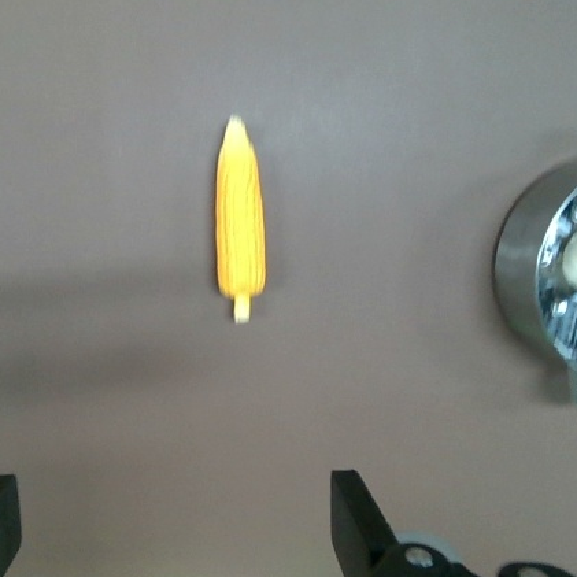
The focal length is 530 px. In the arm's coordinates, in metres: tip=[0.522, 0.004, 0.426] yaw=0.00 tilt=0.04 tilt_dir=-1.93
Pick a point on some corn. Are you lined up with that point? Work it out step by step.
Corn: pixel (240, 239)
Spot straight below the gripper: (203, 282)
Gap right in the picture ≈ 0.039 m
Gap up in the picture ≈ 0.049 m
Picture right, in the arm's axes = (cos(yaw), sin(yaw)) = (cos(0.00), sin(0.00)) = (1.000, 0.000)
Picture up, in the arm's axes = (-sin(yaw), cos(yaw)) = (0.000, 1.000)
Move = gap right × picture right + gap up × picture up = 0.039 × (1.000, 0.000) + 0.049 × (0.000, 1.000) = (0.039, 0.049) m
New position = tip + move = (0.522, 0.004) + (0.039, 0.049) = (0.561, 0.053) m
Distance to move = √(0.039² + 0.049²) = 0.063 m
Lined up (within 0.02 m)? 0.063 ≥ 0.02, so no
